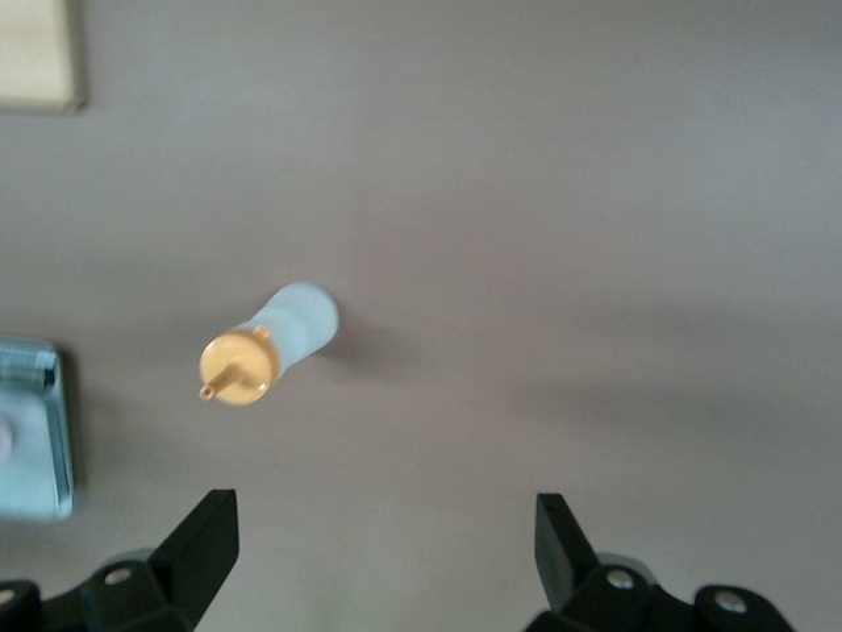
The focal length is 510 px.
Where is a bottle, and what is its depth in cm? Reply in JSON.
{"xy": [241, 365], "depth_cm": 35.9}
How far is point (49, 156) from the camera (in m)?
0.50
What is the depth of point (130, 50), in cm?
46.6
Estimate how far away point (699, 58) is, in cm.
42.2
